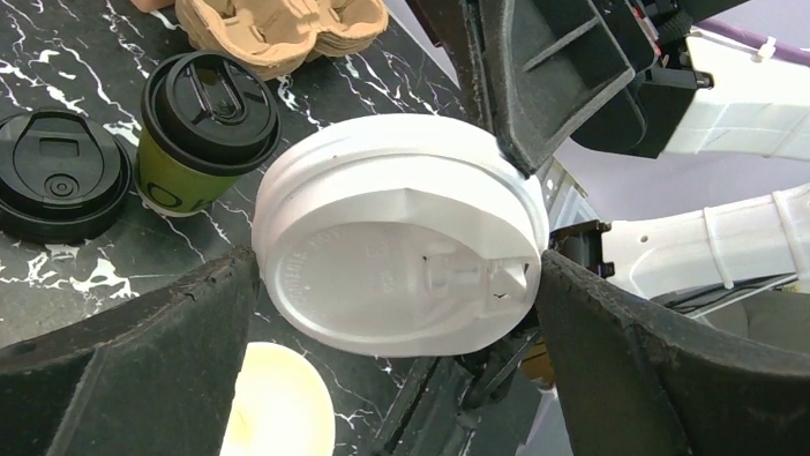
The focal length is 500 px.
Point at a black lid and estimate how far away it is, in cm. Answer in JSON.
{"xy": [50, 163], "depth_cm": 31.6}
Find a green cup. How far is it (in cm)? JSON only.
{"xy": [209, 137], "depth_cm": 29.7}
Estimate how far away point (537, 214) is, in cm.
13.3
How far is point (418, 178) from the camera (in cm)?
11.9
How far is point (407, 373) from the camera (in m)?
0.454
